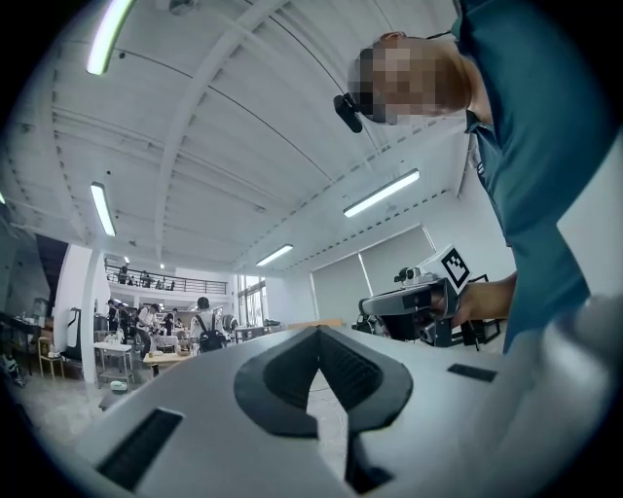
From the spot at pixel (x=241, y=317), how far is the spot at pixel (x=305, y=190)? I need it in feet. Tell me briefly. approx 21.0 feet
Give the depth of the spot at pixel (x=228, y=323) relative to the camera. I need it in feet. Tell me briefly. Roughly 21.1 feet from the viewpoint.
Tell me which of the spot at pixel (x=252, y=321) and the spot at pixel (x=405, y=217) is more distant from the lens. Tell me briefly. Farther: the spot at pixel (x=252, y=321)
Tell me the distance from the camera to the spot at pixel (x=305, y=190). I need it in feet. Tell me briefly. 6.6 feet, roughly.
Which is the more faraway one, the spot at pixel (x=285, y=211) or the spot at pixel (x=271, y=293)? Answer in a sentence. The spot at pixel (x=271, y=293) is the more distant one.
